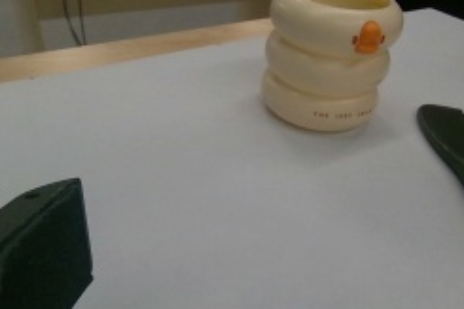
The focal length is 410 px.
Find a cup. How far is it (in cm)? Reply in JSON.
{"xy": [338, 19], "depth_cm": 28.2}
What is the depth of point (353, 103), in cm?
32.3
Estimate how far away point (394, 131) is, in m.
0.352
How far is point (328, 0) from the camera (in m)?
0.342
